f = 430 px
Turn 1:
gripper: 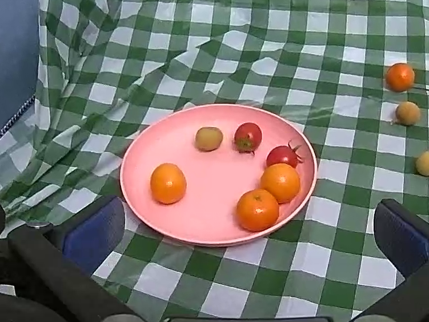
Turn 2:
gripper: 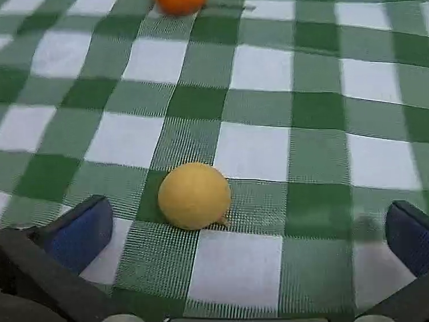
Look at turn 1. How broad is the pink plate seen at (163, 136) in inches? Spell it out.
Eight inches.
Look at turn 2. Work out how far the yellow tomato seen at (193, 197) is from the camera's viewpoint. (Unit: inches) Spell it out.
Six inches.
